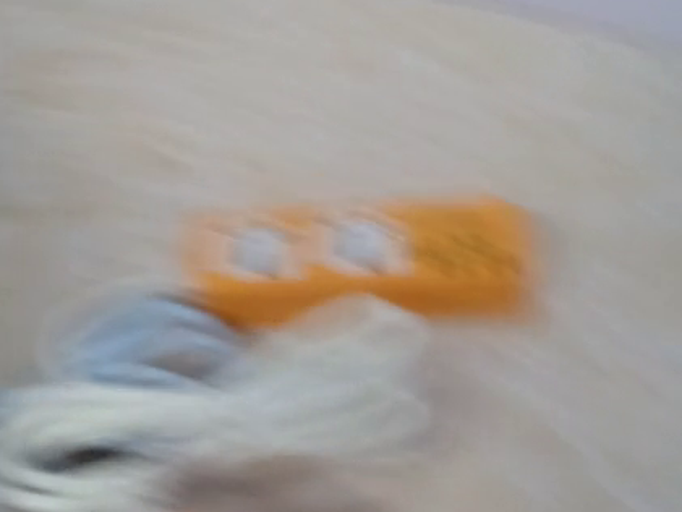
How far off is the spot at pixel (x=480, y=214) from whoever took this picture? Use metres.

The camera is 0.381 metres from the spot at pixel (x=480, y=214).

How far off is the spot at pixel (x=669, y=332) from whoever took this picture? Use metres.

The camera is 0.365 metres from the spot at pixel (x=669, y=332).

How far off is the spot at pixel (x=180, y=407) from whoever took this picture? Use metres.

The camera is 0.303 metres from the spot at pixel (x=180, y=407).

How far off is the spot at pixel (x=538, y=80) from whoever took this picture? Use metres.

The camera is 0.487 metres from the spot at pixel (x=538, y=80).

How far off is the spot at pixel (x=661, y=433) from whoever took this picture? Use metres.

The camera is 0.334 metres from the spot at pixel (x=661, y=433).

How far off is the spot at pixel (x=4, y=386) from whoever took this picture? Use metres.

The camera is 0.386 metres from the spot at pixel (x=4, y=386).

